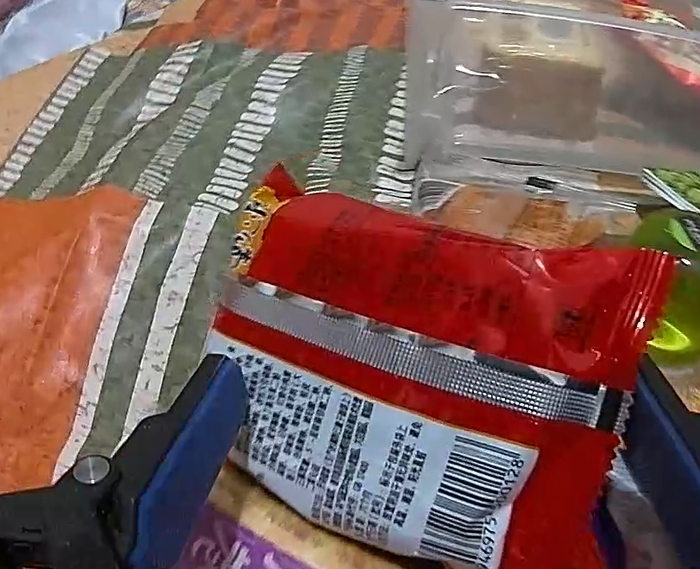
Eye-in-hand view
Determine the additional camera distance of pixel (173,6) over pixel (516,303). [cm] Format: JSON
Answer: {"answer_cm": 25}
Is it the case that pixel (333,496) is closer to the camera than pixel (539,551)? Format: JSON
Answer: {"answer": false}
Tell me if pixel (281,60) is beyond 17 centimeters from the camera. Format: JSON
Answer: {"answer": true}
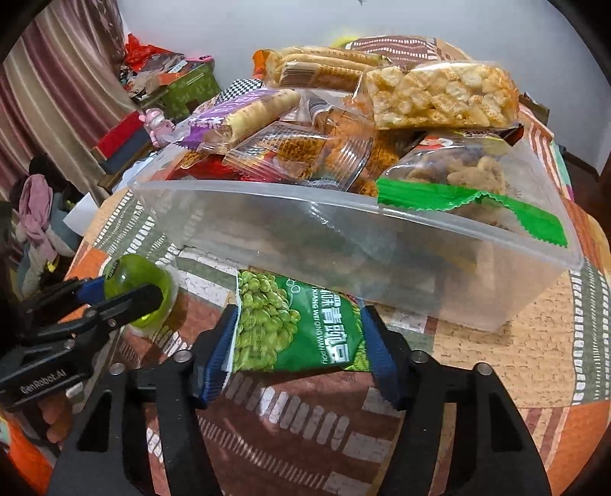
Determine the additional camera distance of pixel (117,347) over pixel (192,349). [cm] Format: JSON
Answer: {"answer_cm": 7}
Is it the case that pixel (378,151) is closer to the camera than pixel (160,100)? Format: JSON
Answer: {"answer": true}
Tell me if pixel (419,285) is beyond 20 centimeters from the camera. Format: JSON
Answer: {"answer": false}
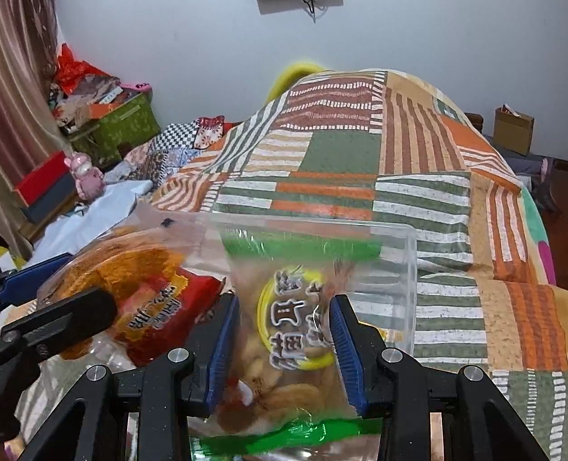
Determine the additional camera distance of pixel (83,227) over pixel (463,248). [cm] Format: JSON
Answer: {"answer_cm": 41}
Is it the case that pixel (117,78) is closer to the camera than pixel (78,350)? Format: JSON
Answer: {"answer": false}
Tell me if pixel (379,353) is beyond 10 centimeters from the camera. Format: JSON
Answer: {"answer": false}
